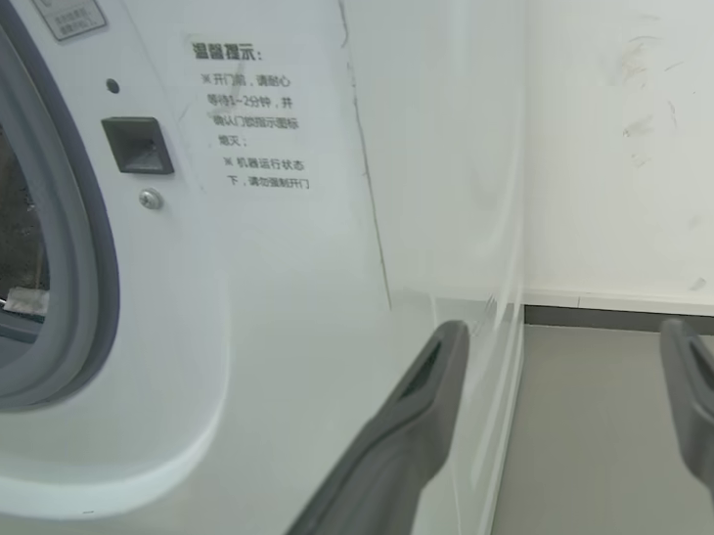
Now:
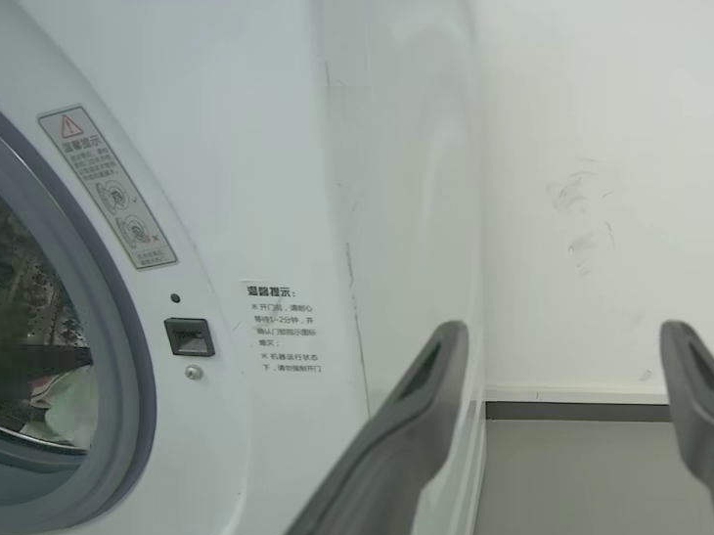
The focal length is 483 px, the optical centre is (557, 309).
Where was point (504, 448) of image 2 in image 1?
[541, 357]
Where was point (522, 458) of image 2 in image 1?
[561, 365]
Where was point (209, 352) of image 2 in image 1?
[166, 169]
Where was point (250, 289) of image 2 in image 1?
[198, 49]
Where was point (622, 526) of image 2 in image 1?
[667, 440]
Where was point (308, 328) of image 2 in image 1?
[286, 115]
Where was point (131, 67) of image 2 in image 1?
out of view
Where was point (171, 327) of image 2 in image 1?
[113, 130]
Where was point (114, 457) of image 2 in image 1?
[76, 324]
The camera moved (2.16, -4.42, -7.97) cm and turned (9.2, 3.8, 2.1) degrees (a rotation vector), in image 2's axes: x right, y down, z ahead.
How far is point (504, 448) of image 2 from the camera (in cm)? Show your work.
In image 1: (541, 357)
Lens distortion: small
With the camera's turn undone = (541, 357) rotated by (-9.2, -3.8, -2.1) degrees = (511, 439)
Shift in y = 439 - 448 = -9 px, too small to triangulate
Estimated depth ~ 92.9 cm
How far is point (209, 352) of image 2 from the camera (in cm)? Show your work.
In image 1: (166, 169)
Lens distortion: too large to triangulate
Estimated depth ~ 26.2 cm
